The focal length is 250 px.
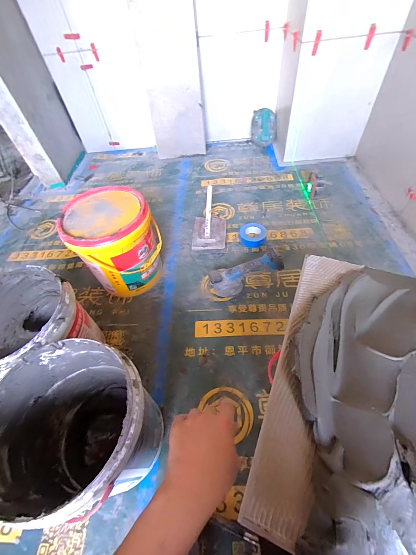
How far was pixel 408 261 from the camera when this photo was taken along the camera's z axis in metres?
1.079

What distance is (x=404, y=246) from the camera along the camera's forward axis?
1.117 m

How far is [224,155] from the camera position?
1708mm

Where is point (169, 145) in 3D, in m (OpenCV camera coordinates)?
(-0.261, -0.886, 1.698)

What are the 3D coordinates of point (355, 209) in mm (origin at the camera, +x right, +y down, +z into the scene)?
(743, -342, 1273)

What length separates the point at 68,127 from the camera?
174.0cm

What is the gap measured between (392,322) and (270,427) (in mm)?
326

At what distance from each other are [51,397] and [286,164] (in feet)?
5.434

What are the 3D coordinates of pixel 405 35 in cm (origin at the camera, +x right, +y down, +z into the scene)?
(85.8, -105.5, 109.8)

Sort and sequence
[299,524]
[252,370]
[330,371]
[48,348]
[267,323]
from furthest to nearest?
[267,323] > [252,370] > [48,348] > [330,371] > [299,524]

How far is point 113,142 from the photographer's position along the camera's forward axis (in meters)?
1.880

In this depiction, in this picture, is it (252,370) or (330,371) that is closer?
(330,371)

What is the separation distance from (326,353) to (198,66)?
5.675 feet

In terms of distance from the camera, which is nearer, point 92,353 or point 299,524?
point 299,524

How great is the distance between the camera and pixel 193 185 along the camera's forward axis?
154.5 centimetres

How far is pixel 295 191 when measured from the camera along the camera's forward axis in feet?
4.590

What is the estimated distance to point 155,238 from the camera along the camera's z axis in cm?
102.9

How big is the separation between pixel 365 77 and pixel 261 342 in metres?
1.395

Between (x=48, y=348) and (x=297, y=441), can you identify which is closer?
(x=297, y=441)

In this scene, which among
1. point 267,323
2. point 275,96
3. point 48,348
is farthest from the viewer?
point 275,96

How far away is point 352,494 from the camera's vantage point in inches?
13.84

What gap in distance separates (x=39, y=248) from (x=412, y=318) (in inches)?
60.49

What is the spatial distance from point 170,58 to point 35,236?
125.8cm
